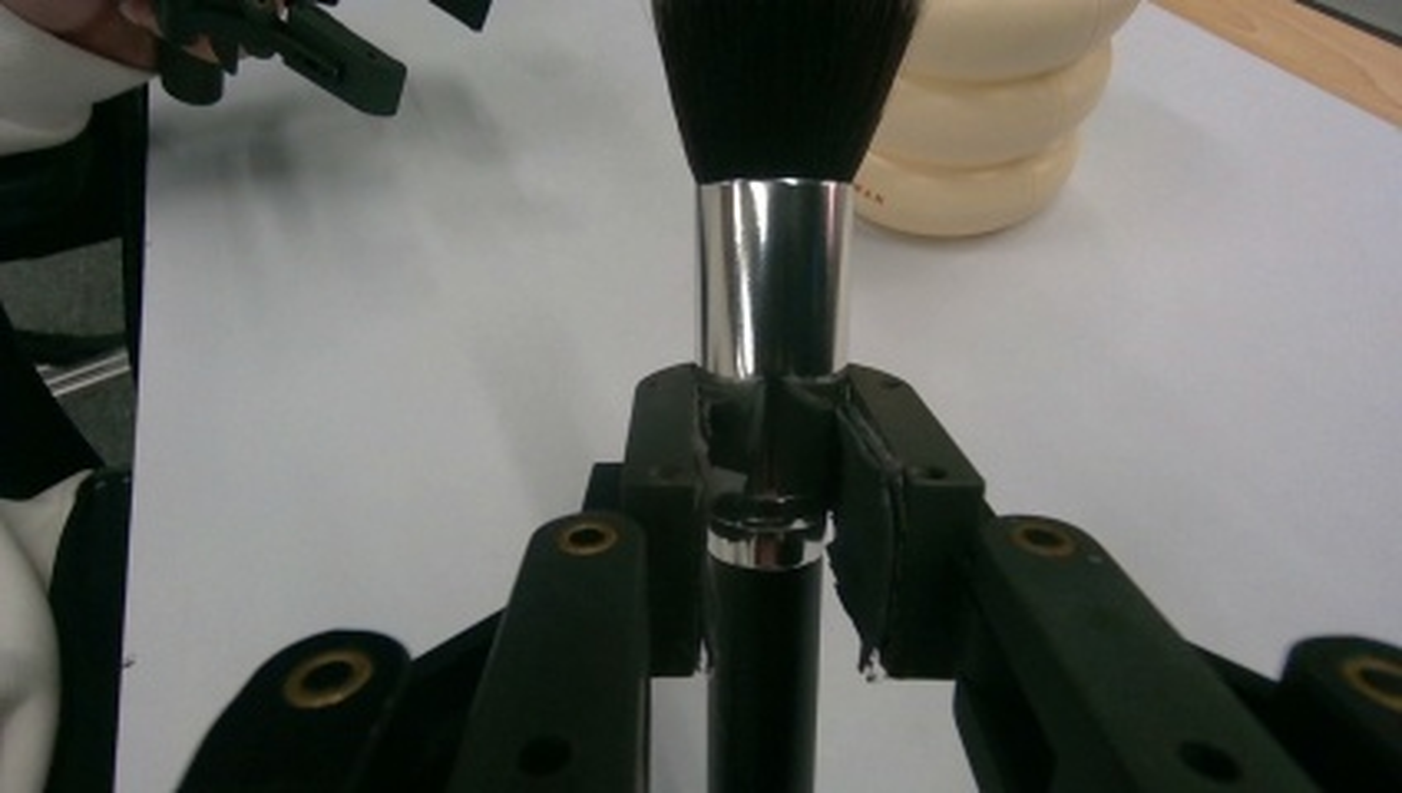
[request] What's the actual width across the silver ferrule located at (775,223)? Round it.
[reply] ~2 cm
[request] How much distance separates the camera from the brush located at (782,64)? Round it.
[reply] ~8 cm
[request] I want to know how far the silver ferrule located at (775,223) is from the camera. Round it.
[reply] ~9 cm
